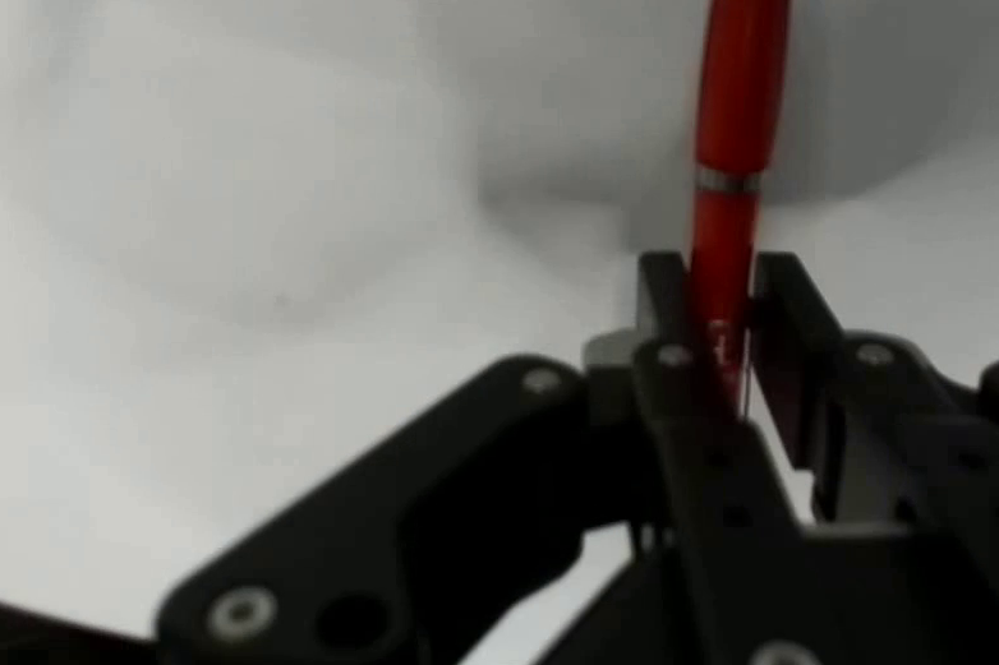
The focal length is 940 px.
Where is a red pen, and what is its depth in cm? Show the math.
Pixel: (746, 40)
Edge pixels: (698, 109), (777, 118)
Span in pixels = sqrt((777 - 698)**2 + (118 - 109)**2) = 80 px
Actual span ~ 1.4 cm
Depth = focal length * actual span / span in pixels = 940 * 1.4 / 80 = 16.4 cm
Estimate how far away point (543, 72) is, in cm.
18.2
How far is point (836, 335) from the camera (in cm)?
13.5
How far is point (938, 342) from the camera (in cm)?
20.5
